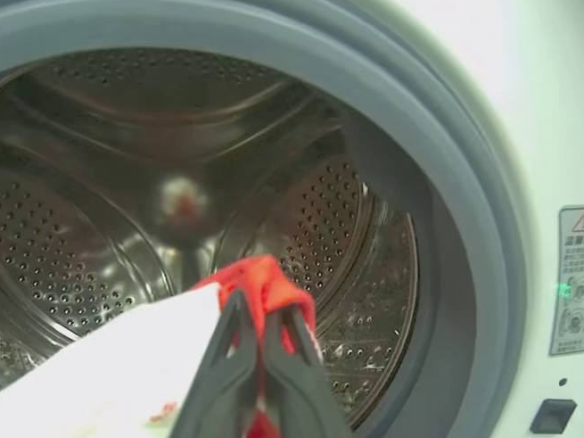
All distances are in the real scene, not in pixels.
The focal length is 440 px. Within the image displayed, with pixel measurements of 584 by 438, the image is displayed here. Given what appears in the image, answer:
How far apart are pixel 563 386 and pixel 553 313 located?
0.04m

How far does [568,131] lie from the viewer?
0.17m

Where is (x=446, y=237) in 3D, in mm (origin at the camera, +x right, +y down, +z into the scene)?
(65, 8, 185)

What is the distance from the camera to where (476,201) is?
162 millimetres

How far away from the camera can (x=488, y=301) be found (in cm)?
18.1

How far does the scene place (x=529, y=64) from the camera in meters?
0.16

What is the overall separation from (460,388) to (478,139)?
12.0cm

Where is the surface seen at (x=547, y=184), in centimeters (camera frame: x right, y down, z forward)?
(10.0, -1.3, 17.1)

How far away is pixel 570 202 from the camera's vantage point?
17.6 cm

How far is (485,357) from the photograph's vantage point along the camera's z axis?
19.3 cm

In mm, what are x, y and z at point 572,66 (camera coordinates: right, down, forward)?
(106, -58, 165)

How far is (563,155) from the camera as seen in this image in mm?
168

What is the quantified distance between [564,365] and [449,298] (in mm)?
62

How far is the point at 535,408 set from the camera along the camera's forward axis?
0.695 feet

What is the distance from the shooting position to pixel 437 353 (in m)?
0.22
